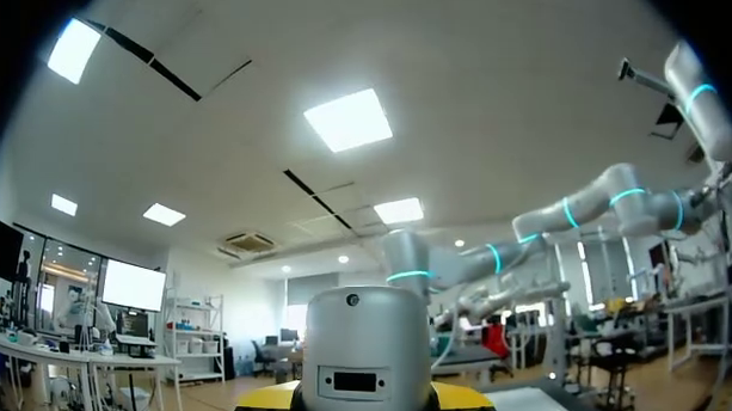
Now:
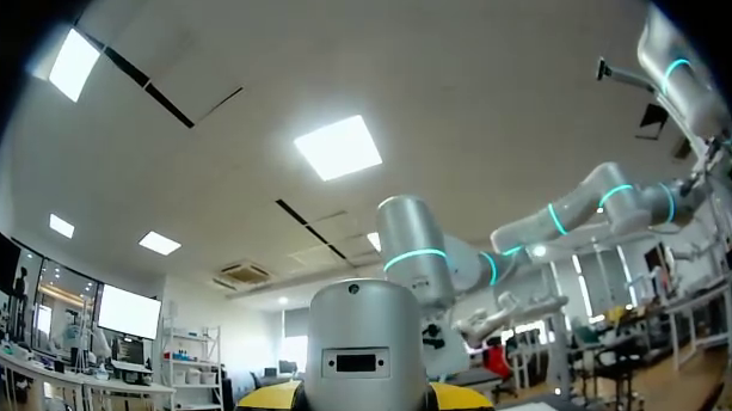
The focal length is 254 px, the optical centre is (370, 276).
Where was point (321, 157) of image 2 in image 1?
[331, 128]
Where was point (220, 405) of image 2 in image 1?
[221, 374]
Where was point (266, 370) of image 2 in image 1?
[268, 339]
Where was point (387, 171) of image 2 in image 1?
[398, 145]
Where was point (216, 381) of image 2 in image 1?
[218, 350]
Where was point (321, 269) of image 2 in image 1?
[327, 239]
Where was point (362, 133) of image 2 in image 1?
[373, 106]
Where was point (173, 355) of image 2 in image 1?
[176, 325]
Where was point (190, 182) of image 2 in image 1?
[196, 153]
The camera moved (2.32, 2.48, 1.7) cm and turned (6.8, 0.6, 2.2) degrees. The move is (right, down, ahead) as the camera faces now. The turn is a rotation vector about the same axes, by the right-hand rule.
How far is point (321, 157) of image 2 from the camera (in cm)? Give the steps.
Same point in image 1: (331, 128)
Lens distortion: too large to triangulate
Depth ≈ 197.1 cm
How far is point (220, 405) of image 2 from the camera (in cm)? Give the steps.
Same point in image 1: (221, 374)
Lens distortion: too large to triangulate
Depth ≈ 375.7 cm
